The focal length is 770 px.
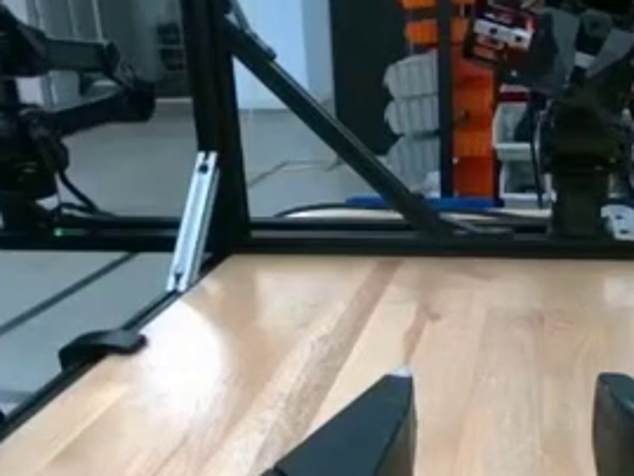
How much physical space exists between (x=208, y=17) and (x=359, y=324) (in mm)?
338

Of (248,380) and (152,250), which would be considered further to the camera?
(152,250)

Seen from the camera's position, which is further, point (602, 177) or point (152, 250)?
point (152, 250)

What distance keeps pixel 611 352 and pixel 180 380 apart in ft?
1.009

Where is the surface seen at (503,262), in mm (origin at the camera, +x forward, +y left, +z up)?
(730, -183, -24)

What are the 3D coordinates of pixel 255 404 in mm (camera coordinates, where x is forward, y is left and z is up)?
(501, 38, -108)

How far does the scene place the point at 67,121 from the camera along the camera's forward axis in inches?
33.63

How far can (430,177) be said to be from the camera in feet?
9.988

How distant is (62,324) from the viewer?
302.3cm

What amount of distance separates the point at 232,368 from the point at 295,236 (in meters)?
0.272

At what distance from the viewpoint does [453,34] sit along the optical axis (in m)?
2.697

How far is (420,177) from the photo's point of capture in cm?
307.4

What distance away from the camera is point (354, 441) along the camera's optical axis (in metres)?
0.080

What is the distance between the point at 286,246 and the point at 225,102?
0.513 ft

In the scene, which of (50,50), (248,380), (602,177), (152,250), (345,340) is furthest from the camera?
(152,250)

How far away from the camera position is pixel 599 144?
2.247 ft

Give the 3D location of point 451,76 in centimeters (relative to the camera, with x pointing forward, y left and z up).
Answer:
(273.2, -48.8, 57.8)

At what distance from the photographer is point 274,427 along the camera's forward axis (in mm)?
472

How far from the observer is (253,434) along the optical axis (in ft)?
1.528

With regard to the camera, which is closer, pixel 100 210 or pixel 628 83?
pixel 628 83

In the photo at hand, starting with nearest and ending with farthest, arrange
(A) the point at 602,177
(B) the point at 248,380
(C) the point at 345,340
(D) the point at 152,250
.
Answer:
1. (B) the point at 248,380
2. (C) the point at 345,340
3. (A) the point at 602,177
4. (D) the point at 152,250

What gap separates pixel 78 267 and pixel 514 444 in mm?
3450

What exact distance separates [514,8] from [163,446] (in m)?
0.395
